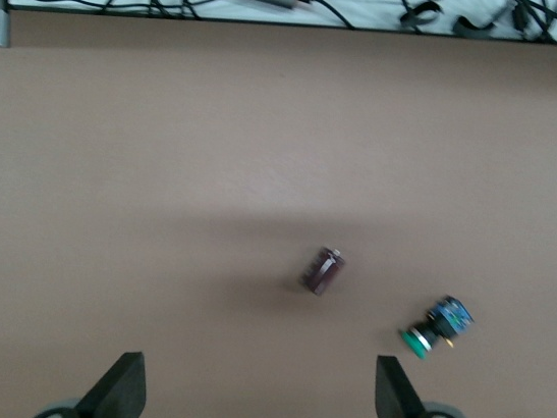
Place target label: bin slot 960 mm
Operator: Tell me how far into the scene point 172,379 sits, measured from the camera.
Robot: Point 172,379 lies at roughly 48.5 centimetres from the camera.
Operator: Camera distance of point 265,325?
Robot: The depth at point 265,325 is 48.0 centimetres.
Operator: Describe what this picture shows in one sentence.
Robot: Two small objects, one dark reddish-brown and one blue, black and green, lie on a plain beige surface, with dark gripper fingers at the bottom edge and black cables along the top.
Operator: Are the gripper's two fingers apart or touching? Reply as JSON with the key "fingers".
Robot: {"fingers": "apart"}
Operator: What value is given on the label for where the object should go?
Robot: 960 mm
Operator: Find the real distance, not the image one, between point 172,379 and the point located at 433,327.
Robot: Taking depth into account, point 172,379 and the point located at 433,327 are 32.4 centimetres apart.
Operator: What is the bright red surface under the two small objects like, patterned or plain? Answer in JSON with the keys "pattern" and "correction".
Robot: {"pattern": "plain", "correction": "The surface is beige, not bright red."}
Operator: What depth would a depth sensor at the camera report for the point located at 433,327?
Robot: The z-distance from the camera to the point located at 433,327 is 45.4 centimetres.
